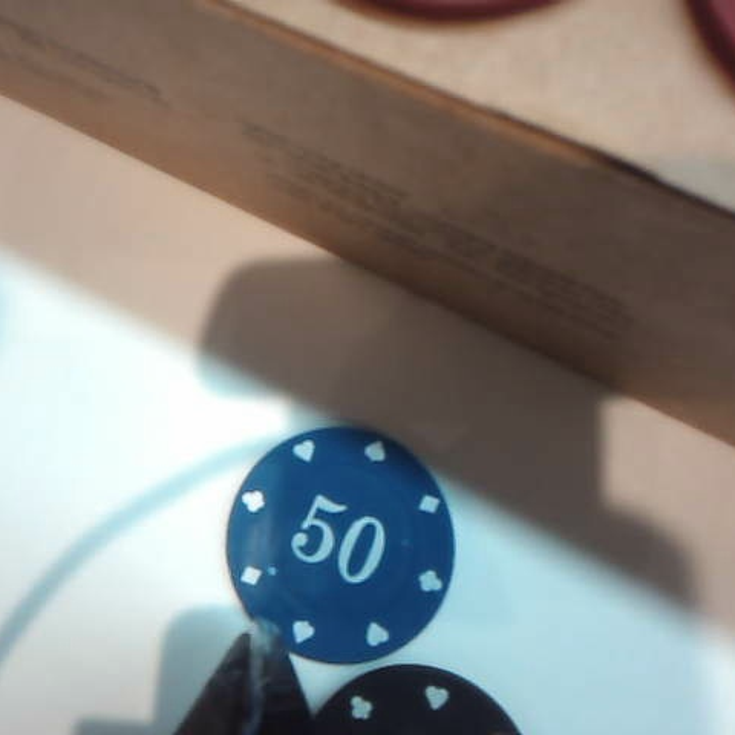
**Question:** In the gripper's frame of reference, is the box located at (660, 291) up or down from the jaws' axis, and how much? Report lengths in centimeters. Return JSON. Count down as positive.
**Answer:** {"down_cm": -5.0}

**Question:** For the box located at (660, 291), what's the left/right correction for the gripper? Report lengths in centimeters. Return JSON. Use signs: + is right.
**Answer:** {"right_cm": 4.5}

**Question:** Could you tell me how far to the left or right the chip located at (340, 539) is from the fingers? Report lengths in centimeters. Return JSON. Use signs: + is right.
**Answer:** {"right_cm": 1.1}

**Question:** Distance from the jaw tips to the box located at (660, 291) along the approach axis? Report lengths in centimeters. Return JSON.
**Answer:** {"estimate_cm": 0.6}

